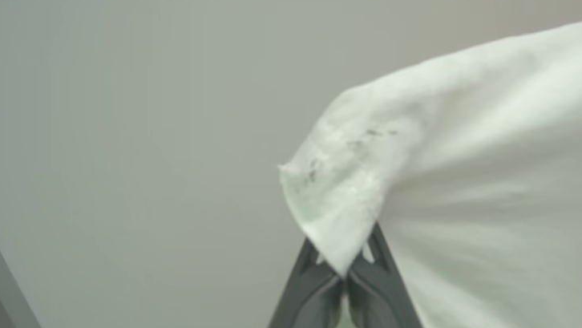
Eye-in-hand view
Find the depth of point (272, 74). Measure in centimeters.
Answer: ~31.2 centimeters
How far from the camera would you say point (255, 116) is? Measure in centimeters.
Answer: ~32.1 centimeters
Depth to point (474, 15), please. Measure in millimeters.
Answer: ~292 millimeters
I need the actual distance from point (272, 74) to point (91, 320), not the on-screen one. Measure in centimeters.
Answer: ~29.5 centimeters
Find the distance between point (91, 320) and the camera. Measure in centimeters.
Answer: ~38.7 centimeters
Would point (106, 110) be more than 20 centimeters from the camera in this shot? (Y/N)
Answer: Y
